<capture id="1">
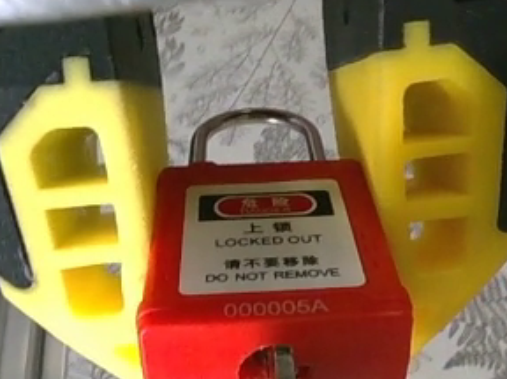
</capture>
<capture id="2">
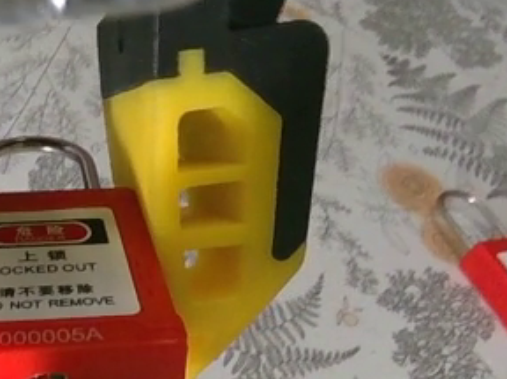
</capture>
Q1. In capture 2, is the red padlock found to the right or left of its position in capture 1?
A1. Left.

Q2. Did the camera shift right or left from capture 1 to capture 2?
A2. Right.

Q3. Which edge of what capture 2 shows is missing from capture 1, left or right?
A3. Right.

